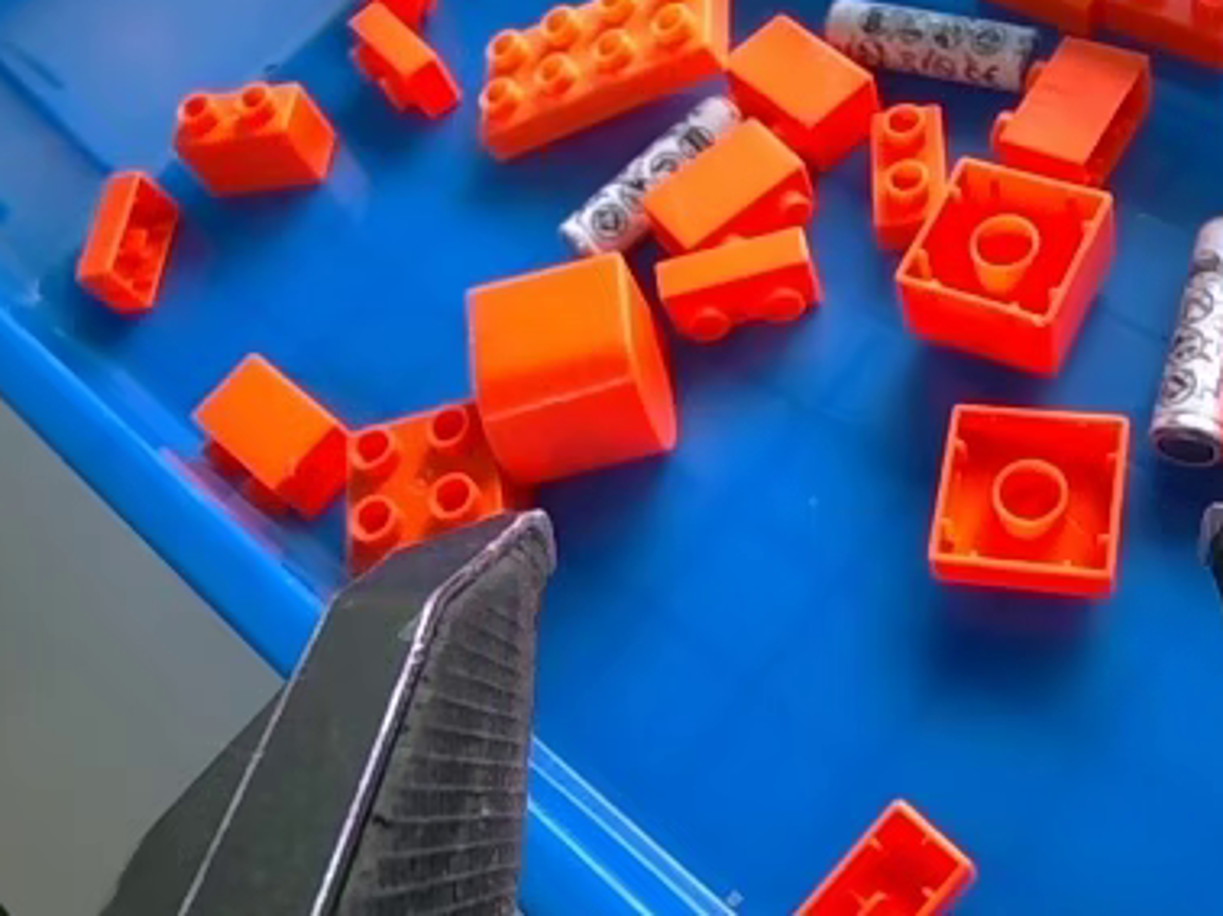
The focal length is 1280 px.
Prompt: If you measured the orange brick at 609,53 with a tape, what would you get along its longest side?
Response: Roughly 6.0 centimeters.

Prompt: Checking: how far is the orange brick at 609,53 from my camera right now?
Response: Roughly 28.3 centimeters.

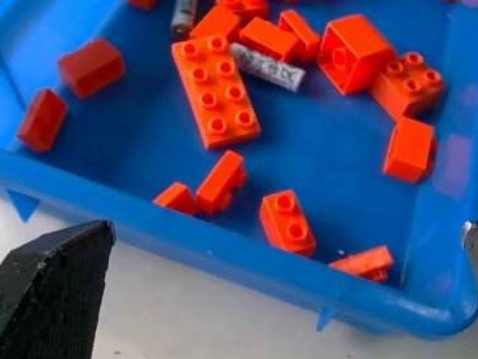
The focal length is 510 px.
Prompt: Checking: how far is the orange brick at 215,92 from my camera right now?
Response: Roughly 26.2 centimeters.

